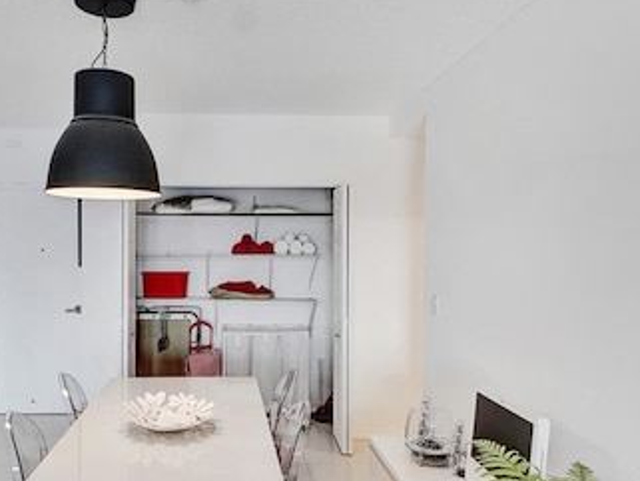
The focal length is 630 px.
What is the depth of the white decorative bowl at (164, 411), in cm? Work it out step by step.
Edges: (125, 411), (213, 411)
Actual size ≈ 37.5 cm
Size in pixels = 213 − 125 = 88 px
Depth = focal length × actual size ÷ size in pixels = 630 × 37.5 ÷ 88 = 268.5 cm
